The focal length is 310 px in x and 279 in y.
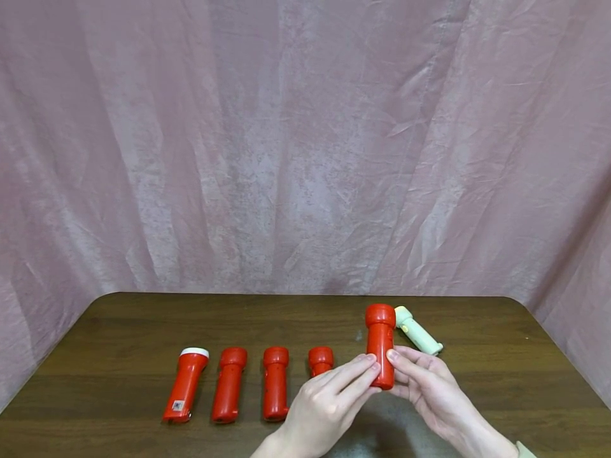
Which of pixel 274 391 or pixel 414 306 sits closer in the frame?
pixel 274 391

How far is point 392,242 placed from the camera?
627 millimetres

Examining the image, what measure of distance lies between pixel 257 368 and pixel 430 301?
43.2 cm

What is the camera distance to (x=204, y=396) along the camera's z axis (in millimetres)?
530

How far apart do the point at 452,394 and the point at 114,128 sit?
1.988ft

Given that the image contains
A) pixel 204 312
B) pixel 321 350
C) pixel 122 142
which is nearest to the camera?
pixel 122 142

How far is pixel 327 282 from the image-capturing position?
2.323 feet

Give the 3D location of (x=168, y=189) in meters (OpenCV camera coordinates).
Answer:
(-0.238, -0.077, 0.557)

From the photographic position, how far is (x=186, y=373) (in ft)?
1.741

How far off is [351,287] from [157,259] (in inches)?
16.82

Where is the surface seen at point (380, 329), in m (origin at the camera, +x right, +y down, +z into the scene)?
(0.106, 0.157, 0.427)

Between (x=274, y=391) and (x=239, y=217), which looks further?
(x=239, y=217)

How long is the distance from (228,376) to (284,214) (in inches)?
12.70

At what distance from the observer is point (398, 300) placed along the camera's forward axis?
745mm

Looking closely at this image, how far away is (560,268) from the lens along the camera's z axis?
65.8cm

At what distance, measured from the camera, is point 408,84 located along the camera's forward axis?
43.5 cm

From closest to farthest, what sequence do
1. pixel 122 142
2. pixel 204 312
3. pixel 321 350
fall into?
pixel 122 142, pixel 321 350, pixel 204 312

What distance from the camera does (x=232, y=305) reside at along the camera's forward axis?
0.725 meters

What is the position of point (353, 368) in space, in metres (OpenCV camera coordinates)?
(0.058, 0.186, 0.367)

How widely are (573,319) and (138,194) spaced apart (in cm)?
89.4

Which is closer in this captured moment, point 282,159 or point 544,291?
point 282,159

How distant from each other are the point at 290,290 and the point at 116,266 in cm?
37.0

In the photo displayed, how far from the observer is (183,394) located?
0.504m
